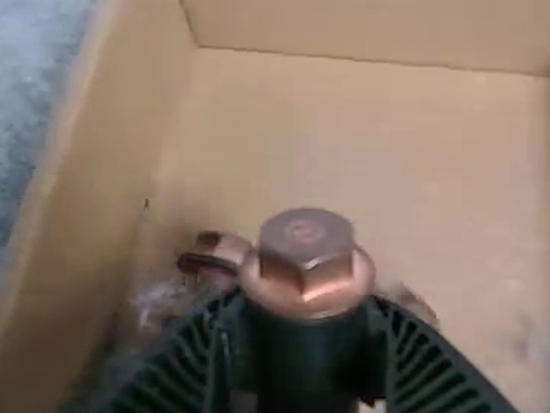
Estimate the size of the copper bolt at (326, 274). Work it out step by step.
Physical span ≈ 1.8 cm
Edge pixels: (261, 239), (366, 296)
Span in the image = √((366 − 261)² + (296 − 239)²) = 119 px
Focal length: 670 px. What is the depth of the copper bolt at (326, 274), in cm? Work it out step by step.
Depth = focal length × physical span ÷ span in the image = 670 × 1.8 ÷ 119 = 10.1 cm
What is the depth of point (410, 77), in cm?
21.8
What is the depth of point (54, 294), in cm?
14.0
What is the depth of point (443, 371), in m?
0.101
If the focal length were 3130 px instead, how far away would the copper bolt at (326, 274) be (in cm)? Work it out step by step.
Depth = focal length × physical span ÷ span in the image = 3130 × 1.8 ÷ 119 = 47.3 cm
